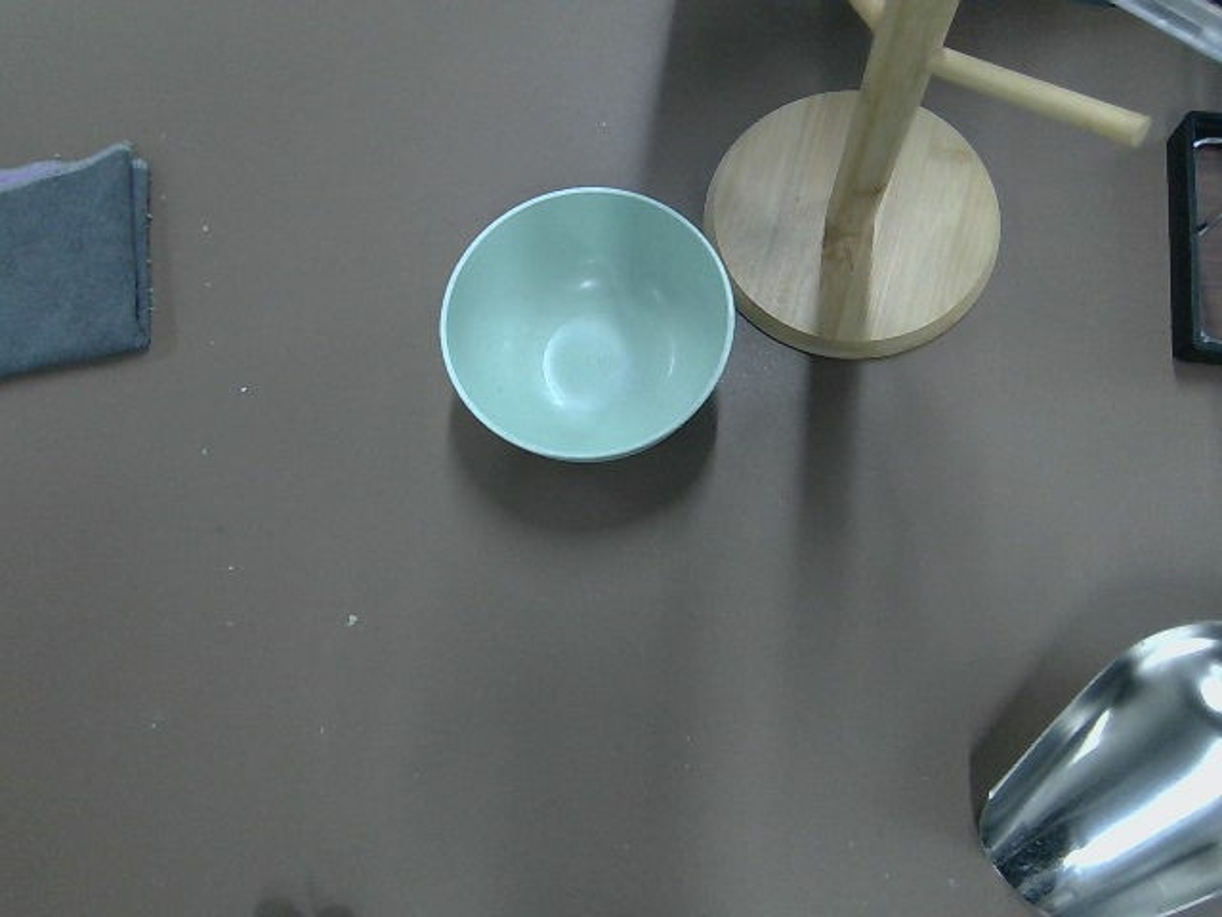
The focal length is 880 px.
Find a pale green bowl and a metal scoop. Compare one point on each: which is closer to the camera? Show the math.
Pale green bowl: at (587, 321), depth ≈ 44.6 cm
Metal scoop: at (1117, 784), depth ≈ 36.4 cm
Depths: 36.4 < 44.6
Closer to the camera: metal scoop
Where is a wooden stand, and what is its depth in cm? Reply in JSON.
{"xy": [856, 232], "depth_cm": 44.1}
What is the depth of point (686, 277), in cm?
41.6
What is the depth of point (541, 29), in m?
0.510
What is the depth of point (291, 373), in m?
0.462
